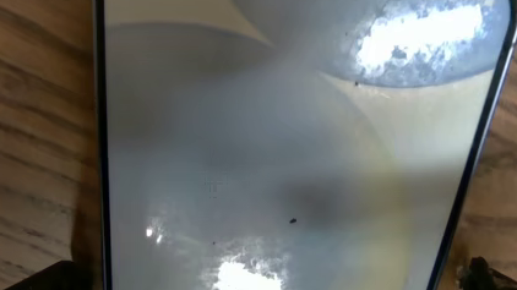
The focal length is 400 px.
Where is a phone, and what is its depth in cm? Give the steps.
Location: (303, 56)
Edge pixels: (99, 143), (482, 143)
Span in pixels = 482 − 99 = 383 px
Actual span ≈ 7.6 cm
Distance = focal length × actual span ÷ span in pixels = 400 × 7.6 ÷ 383 = 7.9 cm
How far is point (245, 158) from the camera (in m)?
0.079
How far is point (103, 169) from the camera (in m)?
0.081
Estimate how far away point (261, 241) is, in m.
0.086
